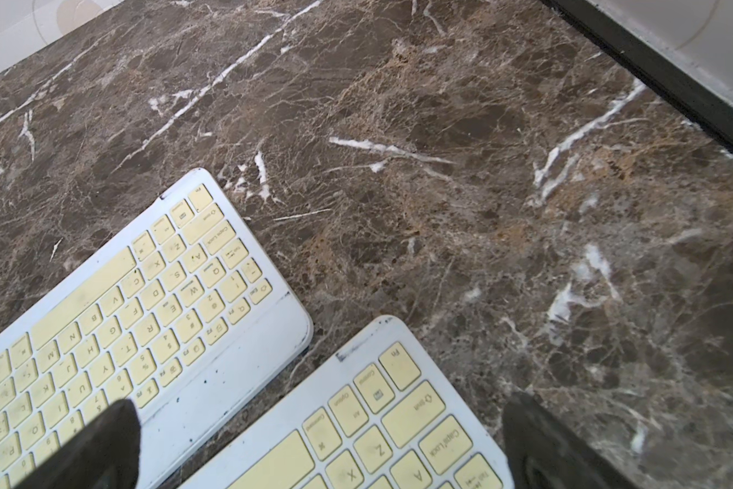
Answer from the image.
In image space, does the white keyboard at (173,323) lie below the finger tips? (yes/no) no
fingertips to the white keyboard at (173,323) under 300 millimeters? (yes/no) yes
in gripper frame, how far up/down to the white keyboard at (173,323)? down by 75 millimeters
